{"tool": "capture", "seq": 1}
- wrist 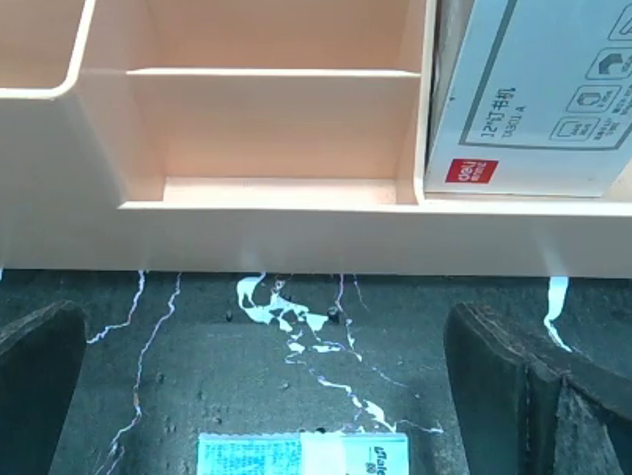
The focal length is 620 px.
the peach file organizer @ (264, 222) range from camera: 17.4 centimeters.
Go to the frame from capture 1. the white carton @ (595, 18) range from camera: 12.3 centimeters.
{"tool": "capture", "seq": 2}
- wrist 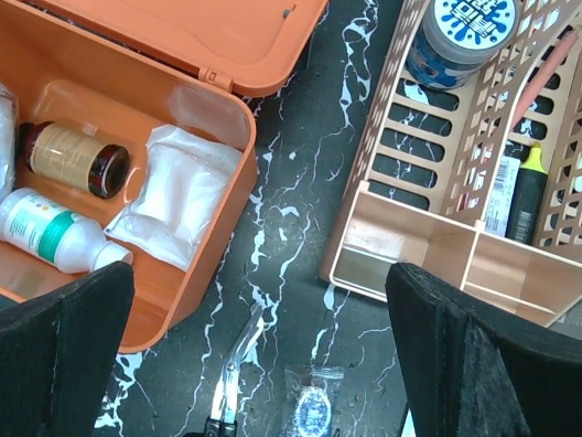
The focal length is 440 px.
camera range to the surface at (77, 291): 10.7 centimeters.
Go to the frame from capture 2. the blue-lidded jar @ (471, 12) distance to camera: 31.1 centimeters.
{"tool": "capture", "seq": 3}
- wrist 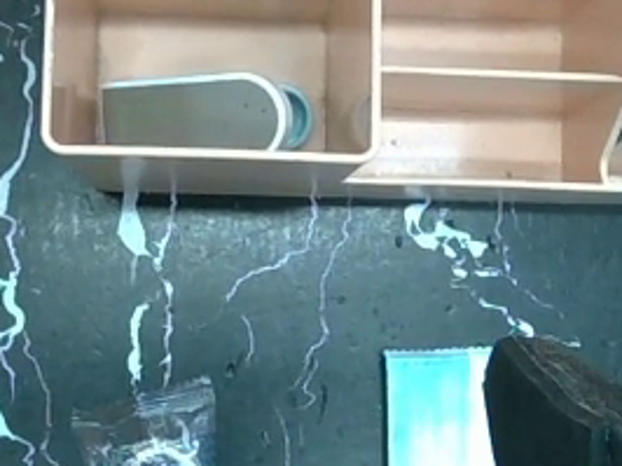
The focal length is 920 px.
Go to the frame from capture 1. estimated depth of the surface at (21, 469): 11.0 centimeters.
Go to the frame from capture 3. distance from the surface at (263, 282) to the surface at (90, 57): 9.4 centimeters.
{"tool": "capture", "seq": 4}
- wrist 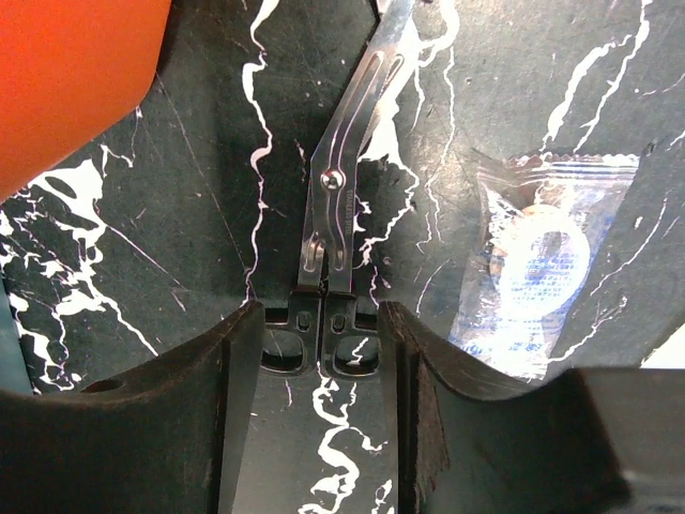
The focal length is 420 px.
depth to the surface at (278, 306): 16.3 centimeters.
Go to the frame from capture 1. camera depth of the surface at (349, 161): 19.7 centimeters.
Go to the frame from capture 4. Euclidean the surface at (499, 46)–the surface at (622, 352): 13.9 centimeters.
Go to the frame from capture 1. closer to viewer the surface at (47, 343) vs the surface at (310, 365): The surface at (47, 343).
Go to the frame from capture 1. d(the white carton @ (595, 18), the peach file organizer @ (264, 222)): 9.5 centimeters.
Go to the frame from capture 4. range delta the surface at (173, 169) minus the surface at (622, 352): -4.5 centimeters.
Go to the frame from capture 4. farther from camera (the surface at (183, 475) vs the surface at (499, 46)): The surface at (499, 46).
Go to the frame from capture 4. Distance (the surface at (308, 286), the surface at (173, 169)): 6.0 centimeters.
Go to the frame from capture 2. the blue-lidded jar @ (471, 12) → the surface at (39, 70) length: 33.7 centimeters.
